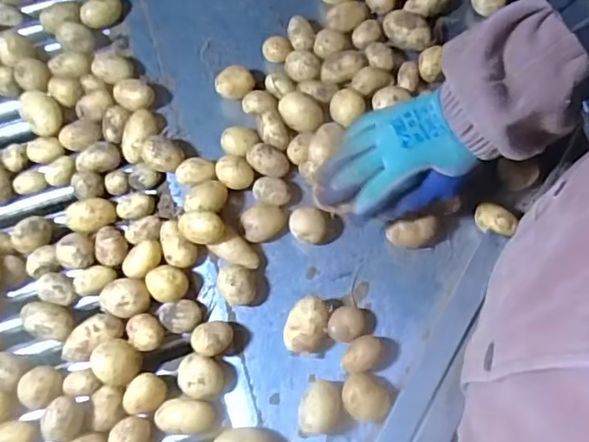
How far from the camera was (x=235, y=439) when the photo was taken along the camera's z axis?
489mm

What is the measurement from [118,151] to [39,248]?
125 millimetres

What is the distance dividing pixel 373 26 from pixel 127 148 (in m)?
0.298

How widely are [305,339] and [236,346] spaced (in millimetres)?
73

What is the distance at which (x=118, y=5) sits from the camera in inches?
26.02

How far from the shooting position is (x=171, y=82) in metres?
0.651

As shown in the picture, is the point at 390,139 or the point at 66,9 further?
the point at 66,9

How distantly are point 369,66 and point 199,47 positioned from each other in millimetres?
204

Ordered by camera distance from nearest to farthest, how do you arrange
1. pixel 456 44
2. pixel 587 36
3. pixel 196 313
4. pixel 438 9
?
pixel 587 36, pixel 456 44, pixel 196 313, pixel 438 9

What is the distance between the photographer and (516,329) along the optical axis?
0.297 metres

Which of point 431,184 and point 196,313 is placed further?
point 196,313

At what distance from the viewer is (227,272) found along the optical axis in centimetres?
54.2

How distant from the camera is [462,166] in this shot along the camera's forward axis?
18.41 inches

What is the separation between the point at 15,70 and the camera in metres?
0.630

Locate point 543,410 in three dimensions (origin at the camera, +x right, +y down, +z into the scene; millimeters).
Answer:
(115, 87, 253)

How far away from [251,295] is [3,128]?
0.336 m

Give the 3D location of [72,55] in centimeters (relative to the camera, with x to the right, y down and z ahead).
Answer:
(-24.5, -18.4, 64.4)

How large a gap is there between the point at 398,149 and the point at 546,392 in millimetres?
258

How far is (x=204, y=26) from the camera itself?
665mm

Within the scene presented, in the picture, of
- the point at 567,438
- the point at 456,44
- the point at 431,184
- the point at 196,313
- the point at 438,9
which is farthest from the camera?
the point at 438,9

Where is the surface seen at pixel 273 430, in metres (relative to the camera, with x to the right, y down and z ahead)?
(-0.018, 0.191, 0.515)

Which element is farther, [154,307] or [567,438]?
[154,307]

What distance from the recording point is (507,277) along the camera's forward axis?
14.22 inches
